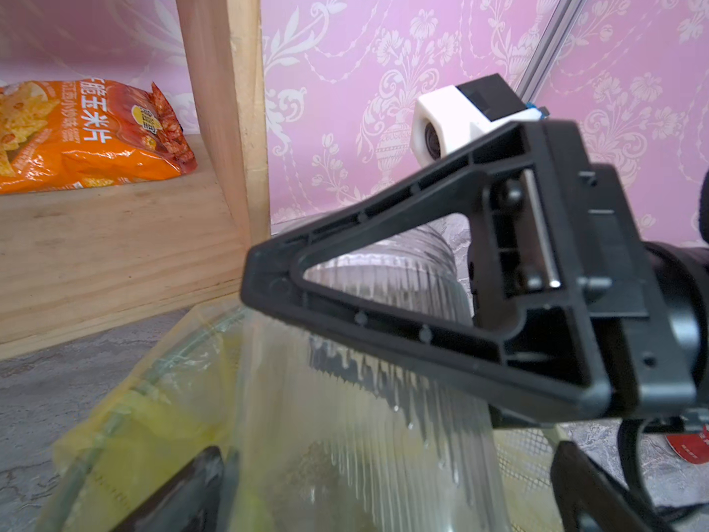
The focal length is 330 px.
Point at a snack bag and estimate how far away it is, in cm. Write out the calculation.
Pixel: (87, 133)
Endpoints: (66, 81), (74, 188)
Size in the image = √((74 − 66)² + (188 − 81)²) = 107 px
Physical size ≈ 8.9 cm
Depth = focal length × physical size / size in the image = 330 × 8.9 / 107 = 27.4 cm
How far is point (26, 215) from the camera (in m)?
0.25
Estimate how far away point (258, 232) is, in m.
0.24
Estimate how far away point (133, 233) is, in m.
0.27
